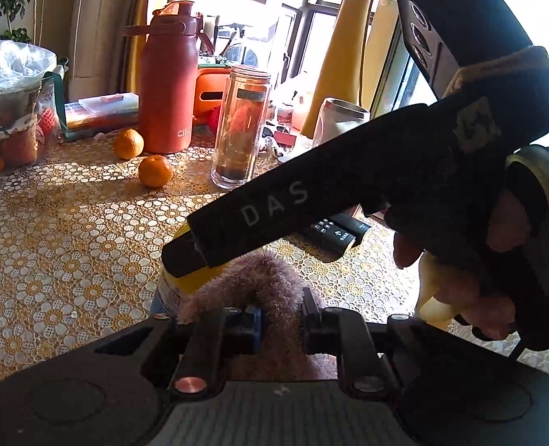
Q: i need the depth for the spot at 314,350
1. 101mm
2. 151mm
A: 1. 101mm
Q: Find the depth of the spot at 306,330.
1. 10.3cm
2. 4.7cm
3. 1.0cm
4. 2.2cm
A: 1. 10.3cm
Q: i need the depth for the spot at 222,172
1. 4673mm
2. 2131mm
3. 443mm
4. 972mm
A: 3. 443mm
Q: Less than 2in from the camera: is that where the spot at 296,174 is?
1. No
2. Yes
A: 1. No
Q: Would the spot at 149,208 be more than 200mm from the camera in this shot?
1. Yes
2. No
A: 1. Yes
